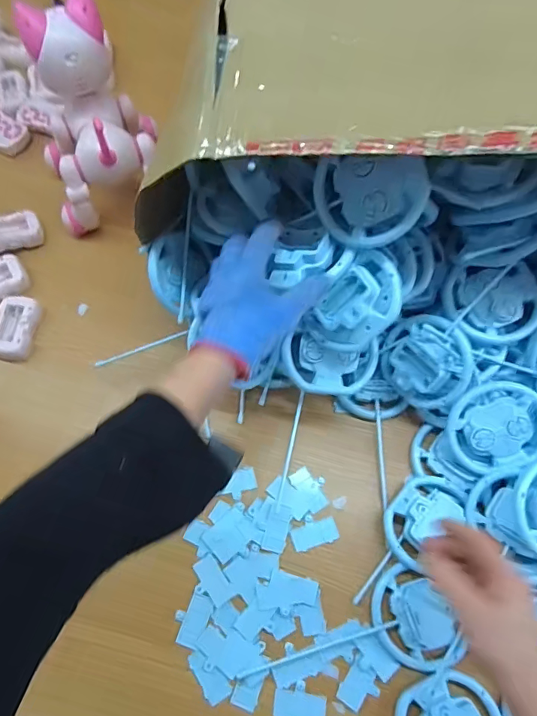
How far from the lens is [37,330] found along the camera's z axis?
0.629 metres

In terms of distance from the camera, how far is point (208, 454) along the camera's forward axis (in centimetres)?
35.1

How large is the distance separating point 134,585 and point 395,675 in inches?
11.87

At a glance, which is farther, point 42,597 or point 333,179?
point 333,179

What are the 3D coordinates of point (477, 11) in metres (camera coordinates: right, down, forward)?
(0.176, -0.291, 0.421)

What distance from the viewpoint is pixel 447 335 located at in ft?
1.664

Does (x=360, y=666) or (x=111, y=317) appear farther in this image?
(x=111, y=317)

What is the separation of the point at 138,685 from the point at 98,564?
27.1 cm

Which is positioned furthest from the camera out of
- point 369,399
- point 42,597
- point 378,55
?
point 369,399

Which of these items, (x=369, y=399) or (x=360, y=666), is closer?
(x=360, y=666)

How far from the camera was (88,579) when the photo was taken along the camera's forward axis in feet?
0.959

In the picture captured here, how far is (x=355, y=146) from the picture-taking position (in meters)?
0.369

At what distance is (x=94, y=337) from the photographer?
66.8 cm

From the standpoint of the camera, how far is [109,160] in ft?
1.965

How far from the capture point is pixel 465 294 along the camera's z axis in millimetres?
531

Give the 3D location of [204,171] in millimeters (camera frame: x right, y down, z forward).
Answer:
(-73, -208, 538)

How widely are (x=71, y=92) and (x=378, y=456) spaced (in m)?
0.605

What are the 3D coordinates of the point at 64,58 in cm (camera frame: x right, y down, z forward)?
(-24.9, -36.2, 58.4)

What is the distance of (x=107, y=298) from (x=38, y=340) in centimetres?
11.1

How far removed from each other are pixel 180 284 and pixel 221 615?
0.378 metres

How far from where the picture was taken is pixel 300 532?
1.707 feet

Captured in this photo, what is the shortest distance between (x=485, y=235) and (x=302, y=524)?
0.375m

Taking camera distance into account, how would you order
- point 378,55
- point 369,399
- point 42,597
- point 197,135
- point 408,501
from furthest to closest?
point 369,399 → point 408,501 → point 378,55 → point 197,135 → point 42,597
